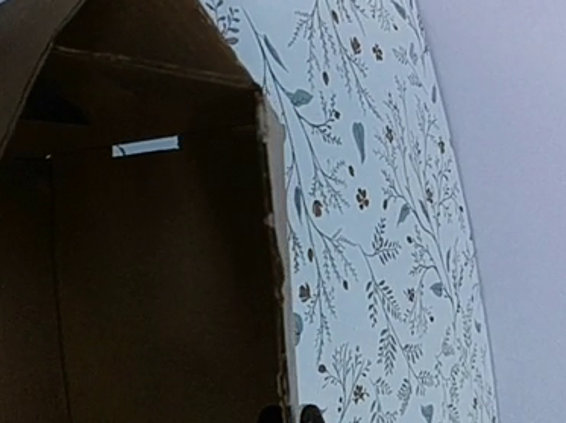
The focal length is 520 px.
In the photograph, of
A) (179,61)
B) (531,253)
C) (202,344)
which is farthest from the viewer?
(531,253)

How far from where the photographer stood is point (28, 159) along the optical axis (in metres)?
0.172

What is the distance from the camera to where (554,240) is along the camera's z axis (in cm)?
52.6

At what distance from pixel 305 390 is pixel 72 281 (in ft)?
0.591

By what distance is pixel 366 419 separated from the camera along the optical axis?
0.356 metres

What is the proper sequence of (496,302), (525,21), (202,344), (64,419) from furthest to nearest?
1. (496,302)
2. (525,21)
3. (64,419)
4. (202,344)

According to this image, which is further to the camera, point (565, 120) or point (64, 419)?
point (565, 120)

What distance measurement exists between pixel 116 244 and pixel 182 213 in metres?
0.031

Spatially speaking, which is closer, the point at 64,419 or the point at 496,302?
the point at 64,419

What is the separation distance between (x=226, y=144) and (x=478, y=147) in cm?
47.6

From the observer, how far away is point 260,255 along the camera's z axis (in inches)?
5.25

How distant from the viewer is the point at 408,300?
0.427 meters

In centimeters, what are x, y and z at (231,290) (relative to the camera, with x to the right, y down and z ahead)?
(-1.4, 2.1, 13.8)

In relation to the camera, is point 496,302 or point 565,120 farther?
point 496,302

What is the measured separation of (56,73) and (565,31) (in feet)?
1.667

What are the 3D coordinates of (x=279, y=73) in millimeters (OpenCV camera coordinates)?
(-2, -87, 319)

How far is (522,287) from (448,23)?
1.039 ft

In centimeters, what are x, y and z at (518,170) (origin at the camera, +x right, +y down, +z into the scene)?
(26.0, -4.1, 53.1)

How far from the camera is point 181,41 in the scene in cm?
11.5

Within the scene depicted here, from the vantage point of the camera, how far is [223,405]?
13.9 centimetres

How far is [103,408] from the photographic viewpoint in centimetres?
16.6

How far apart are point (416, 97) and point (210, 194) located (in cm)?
39.9

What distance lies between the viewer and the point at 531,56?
0.487 m
